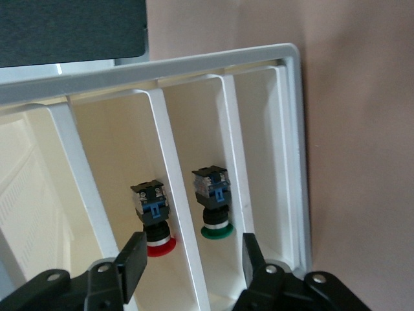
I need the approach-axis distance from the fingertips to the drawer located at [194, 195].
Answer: Depth-wise, along the approach, the drawer located at [194, 195] lies in front of the fingers by 0.144 m.
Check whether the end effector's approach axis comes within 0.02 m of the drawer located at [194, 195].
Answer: Yes.
